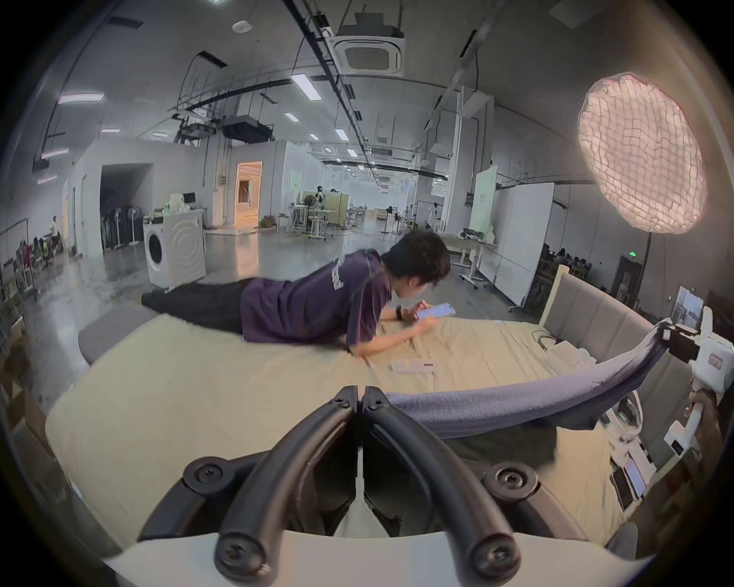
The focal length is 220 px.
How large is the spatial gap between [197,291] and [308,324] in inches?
23.27

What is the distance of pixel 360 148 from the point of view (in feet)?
19.996

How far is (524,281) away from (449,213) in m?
3.402

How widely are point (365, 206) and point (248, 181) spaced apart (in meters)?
4.090

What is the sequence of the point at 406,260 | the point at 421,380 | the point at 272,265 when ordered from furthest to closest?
the point at 272,265 > the point at 406,260 > the point at 421,380

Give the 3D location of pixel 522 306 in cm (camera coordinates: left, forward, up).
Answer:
(-206.4, 241.9, -15.6)

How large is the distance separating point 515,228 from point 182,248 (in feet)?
14.499

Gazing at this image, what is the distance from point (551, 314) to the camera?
37.55 inches

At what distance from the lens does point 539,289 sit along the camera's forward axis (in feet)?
7.866

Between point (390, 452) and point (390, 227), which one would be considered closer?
point (390, 452)

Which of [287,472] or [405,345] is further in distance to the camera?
[405,345]

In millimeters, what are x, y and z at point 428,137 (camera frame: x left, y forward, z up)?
(-1946, 5548, 4998)

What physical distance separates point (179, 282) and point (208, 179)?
5.549m

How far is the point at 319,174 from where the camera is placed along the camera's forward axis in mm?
6353

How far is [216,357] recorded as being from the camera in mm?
547

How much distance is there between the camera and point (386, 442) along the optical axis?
0.064 metres

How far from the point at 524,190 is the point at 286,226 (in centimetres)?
592.6

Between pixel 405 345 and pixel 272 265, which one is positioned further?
pixel 272 265

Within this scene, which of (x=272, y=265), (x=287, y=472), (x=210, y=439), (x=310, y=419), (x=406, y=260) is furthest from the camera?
(x=272, y=265)

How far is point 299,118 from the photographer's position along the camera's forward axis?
16.915 ft

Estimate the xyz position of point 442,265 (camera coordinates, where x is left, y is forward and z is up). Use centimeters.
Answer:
(-25.1, 68.8, 9.6)

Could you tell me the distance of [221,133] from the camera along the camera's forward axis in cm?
444.8

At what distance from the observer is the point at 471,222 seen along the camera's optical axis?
13.330 feet
